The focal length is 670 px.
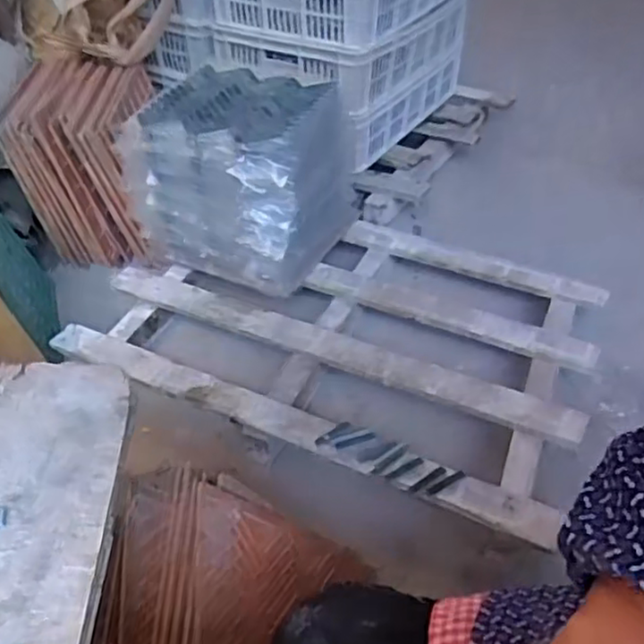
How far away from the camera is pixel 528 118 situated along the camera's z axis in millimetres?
2251

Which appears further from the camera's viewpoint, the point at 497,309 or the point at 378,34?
the point at 378,34

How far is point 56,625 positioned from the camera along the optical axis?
0.420 meters

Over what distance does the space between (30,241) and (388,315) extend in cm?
76.7

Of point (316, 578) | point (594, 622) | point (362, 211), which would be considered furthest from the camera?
point (362, 211)

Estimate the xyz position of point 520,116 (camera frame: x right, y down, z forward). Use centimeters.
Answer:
(66.9, -69.3, 224.8)

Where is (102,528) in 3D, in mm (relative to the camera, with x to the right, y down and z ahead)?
(-155, 145, 469)

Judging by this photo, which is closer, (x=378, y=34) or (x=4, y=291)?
(x=4, y=291)

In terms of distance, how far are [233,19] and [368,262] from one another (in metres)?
0.863

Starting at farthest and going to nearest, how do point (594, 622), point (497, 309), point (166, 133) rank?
point (497, 309), point (166, 133), point (594, 622)

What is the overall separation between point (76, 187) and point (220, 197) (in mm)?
359

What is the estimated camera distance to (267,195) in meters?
1.141

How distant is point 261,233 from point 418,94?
3.586ft

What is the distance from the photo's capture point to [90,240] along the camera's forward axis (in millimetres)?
1438

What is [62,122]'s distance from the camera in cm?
131.6

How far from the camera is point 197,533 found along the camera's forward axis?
68.4 centimetres

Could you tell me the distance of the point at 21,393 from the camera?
56.1 centimetres

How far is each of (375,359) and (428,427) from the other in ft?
0.486

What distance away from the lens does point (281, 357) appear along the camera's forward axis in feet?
3.955

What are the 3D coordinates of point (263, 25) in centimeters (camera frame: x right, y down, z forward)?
(-15.8, -79.9, 179.4)

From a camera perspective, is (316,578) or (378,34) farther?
(378,34)

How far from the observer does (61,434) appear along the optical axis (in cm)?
52.6

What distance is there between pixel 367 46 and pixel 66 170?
2.802 ft
